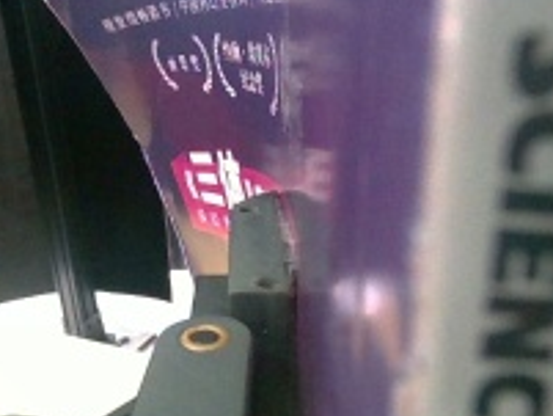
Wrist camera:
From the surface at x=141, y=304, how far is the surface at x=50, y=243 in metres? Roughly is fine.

0.4 m

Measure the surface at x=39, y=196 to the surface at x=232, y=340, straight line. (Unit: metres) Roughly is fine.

1.7 m

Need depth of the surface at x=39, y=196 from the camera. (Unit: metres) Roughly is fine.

1.6 m

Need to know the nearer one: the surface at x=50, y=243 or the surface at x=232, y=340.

The surface at x=232, y=340

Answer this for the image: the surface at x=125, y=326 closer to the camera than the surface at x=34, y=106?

No

